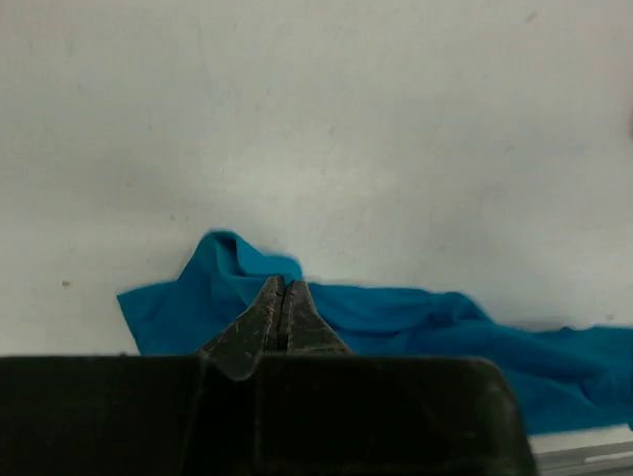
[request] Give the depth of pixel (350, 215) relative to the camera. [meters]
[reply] 0.402 m.
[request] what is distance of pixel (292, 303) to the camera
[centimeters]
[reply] 11.7 cm.
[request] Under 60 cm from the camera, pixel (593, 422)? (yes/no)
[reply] Yes.
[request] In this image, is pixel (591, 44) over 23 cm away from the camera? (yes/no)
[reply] Yes.
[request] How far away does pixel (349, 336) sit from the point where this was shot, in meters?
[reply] 0.397 m.
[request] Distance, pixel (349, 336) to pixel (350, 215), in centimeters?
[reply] 11.8 cm.
